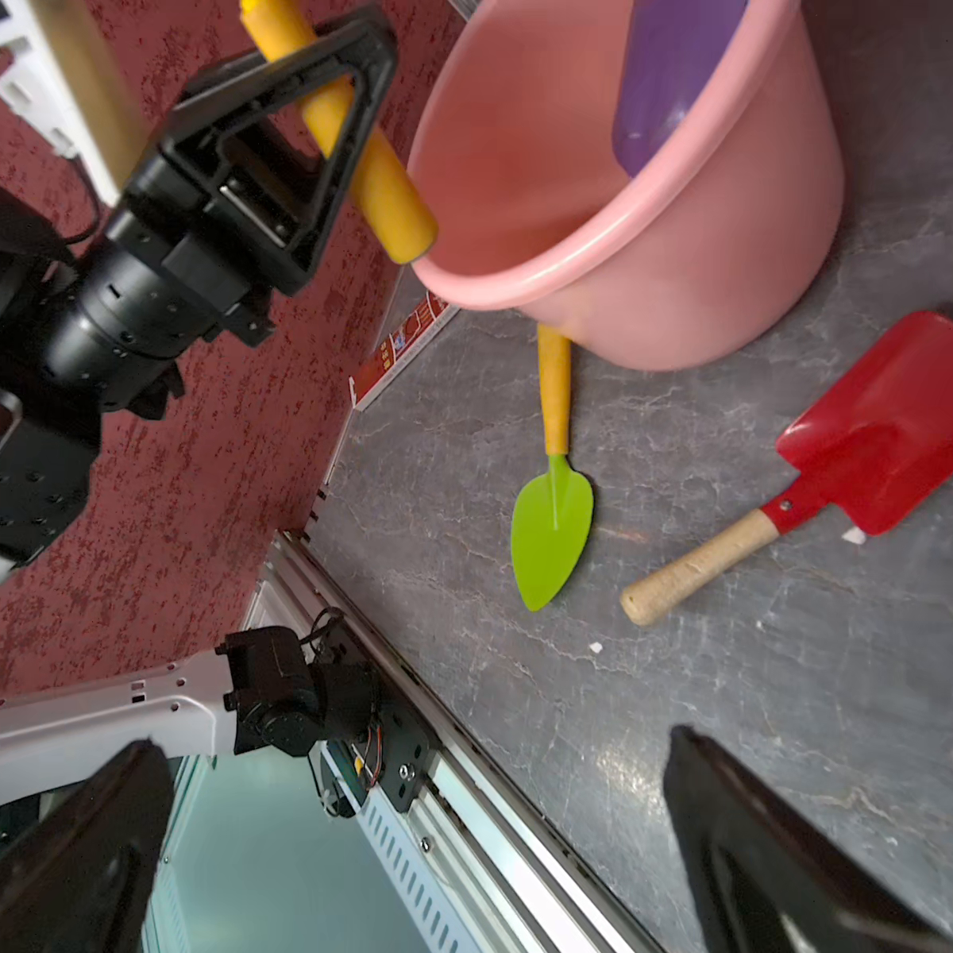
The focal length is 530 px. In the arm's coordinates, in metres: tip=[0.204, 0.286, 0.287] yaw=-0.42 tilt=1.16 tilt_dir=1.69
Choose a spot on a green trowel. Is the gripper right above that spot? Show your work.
Green trowel: pixel (552, 528)
Where the gripper would land: (851, 754)
Offset right in the image ≈ -0.148 m
Offset up in the image ≈ 0.142 m
Image right, in the arm's axes = (cos(yaw), sin(yaw)) = (cos(-0.42), sin(-0.42)) = (0.913, -0.408)
Image up, in the arm's axes = (-sin(yaw), cos(yaw)) = (0.408, 0.913)
Move = offset right · image right + offset up · image up = -0.148 · (0.913, -0.408) + 0.142 · (0.408, 0.913) = (-0.077, 0.190) m
New position = tip + move = (0.204, 0.286) + (-0.077, 0.190) = (0.127, 0.476) m
Distance to move = √((-0.077)² + 0.190²) = 0.205 m
Lined up (within 0.02 m)? 0.205 ≥ 0.02, so no
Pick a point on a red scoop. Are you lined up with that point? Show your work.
Red scoop: pixel (911, 421)
Where the gripper would land: (851, 754)
Offset right in the image ≈ 0.066 m
Offset up in the image ≈ 0.139 m
Image right, in the arm's axes = (cos(yaw), sin(yaw)) = (cos(-0.42), sin(-0.42)) = (0.913, -0.408)
Image up, in the arm's axes = (-sin(yaw), cos(yaw)) = (0.408, 0.913)
Move = offset right · image right + offset up · image up = 0.066 · (0.913, -0.408) + 0.139 · (0.408, 0.913) = (0.117, 0.100) m
New position = tip + move = (0.204, 0.286) + (0.117, 0.100) = (0.321, 0.386) m
Distance to move = √(0.117² + 0.100²) = 0.154 m
Lined up (within 0.02 m)? 0.154 ≥ 0.02, so no
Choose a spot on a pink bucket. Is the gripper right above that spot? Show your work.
Pink bucket: pixel (688, 272)
Where the gripper would land: (851, 754)
Offset right in the image ≈ 0.018 m, after correcting for the viewing angle (in raw pixels, the point is left of the landing spot)
Offset up in the image ≈ 0.196 m
Image right, in the arm's axes = (cos(yaw), sin(yaw)) = (cos(-0.42), sin(-0.42)) = (0.913, -0.408)
Image up, in the arm's axes = (-sin(yaw), cos(yaw)) = (0.408, 0.913)
Move = offset right · image right + offset up · image up = 0.018 · (0.913, -0.408) + 0.196 · (0.408, 0.913) = (0.096, 0.172) m
New position = tip + move = (0.204, 0.286) + (0.096, 0.172) = (0.300, 0.458) m
Distance to move = √(0.096² + 0.172²) = 0.197 m
Lined up (within 0.02 m)? 0.197 ≥ 0.02, so no
